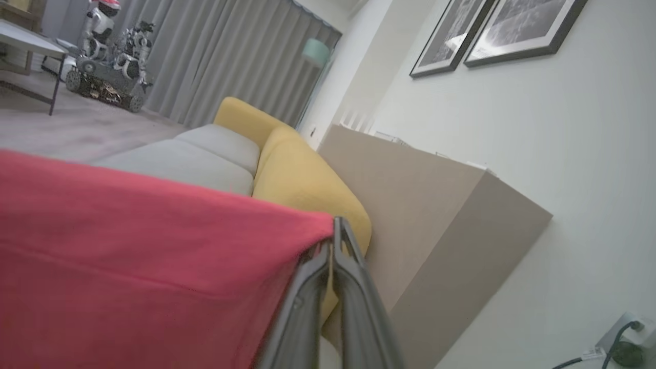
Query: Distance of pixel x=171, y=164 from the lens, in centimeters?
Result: 109.9 centimeters
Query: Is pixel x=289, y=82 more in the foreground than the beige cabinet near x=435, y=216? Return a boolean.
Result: False
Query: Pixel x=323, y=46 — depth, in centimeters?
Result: 297.1 centimeters
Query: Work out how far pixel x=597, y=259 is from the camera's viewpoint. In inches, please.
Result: 19.3 inches
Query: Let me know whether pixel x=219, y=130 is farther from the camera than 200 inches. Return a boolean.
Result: False
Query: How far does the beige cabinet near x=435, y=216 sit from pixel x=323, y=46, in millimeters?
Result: 3069 millimeters
